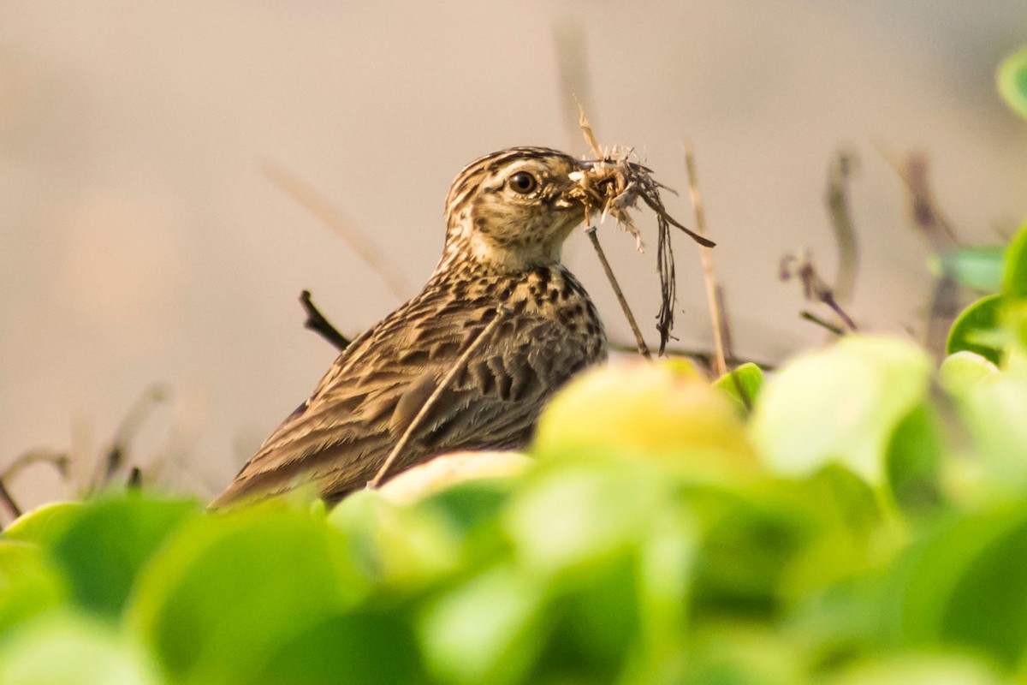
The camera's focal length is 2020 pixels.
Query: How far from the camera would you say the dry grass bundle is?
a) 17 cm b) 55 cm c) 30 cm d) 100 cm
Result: b)
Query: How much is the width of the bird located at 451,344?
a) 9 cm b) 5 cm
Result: b)
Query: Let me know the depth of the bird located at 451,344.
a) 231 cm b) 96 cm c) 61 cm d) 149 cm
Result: c)
